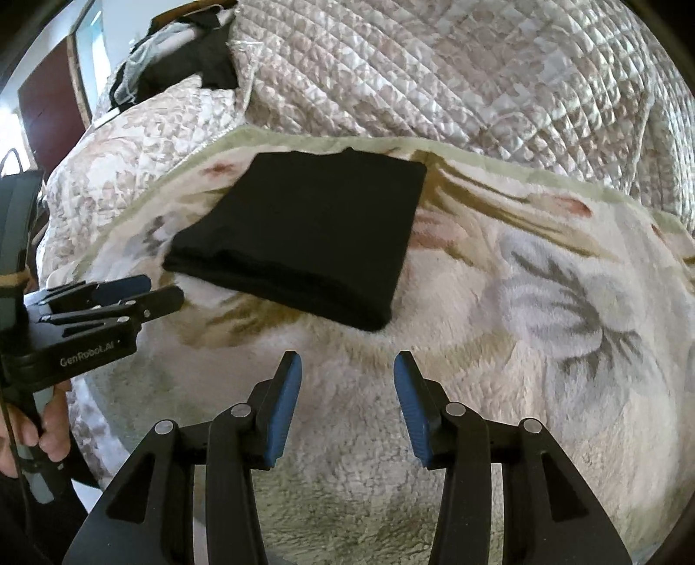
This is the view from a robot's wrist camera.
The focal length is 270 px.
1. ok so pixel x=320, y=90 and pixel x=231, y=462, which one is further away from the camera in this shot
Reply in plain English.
It's pixel x=320, y=90.
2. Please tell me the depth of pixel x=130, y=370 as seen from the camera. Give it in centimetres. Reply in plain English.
Looks like 14.0 centimetres.
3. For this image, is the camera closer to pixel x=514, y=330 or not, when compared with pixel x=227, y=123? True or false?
true
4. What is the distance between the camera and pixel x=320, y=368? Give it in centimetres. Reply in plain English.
Its depth is about 13.8 centimetres.
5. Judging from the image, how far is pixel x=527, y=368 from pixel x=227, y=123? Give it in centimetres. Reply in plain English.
Somewhere around 62.2 centimetres.
